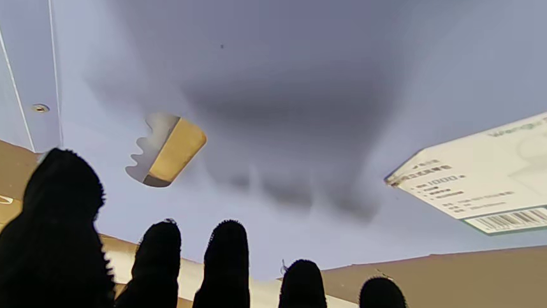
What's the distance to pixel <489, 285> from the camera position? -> Around 30.8 centimeters.
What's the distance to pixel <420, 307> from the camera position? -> Around 41.3 centimeters.
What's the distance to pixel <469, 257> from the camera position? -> Around 27.2 centimeters.
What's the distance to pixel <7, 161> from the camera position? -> Around 39.2 centimeters.
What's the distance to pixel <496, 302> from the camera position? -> Around 33.4 centimeters.
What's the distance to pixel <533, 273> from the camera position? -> Around 26.7 centimeters.
